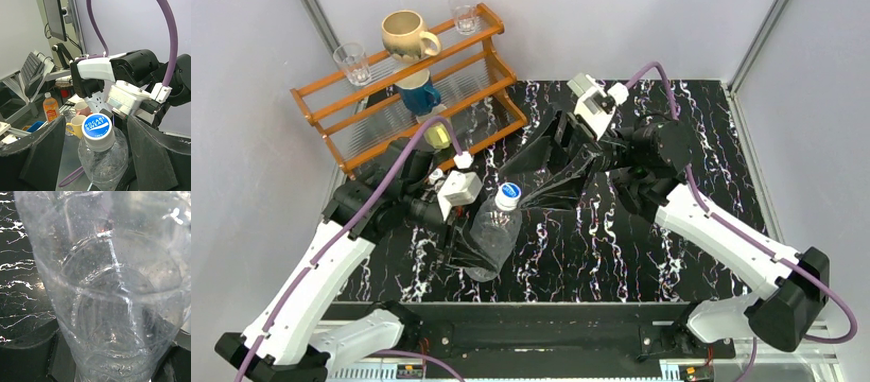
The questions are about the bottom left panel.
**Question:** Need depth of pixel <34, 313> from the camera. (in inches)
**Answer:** 17.6 inches

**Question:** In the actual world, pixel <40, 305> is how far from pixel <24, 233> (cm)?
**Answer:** 22.8 centimetres

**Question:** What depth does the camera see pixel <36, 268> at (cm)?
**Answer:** 50.3 centimetres

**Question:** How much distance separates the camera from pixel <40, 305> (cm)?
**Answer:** 46.0 centimetres

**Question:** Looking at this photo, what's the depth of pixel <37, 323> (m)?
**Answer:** 0.439 metres

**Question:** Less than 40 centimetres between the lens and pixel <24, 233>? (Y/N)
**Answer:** N

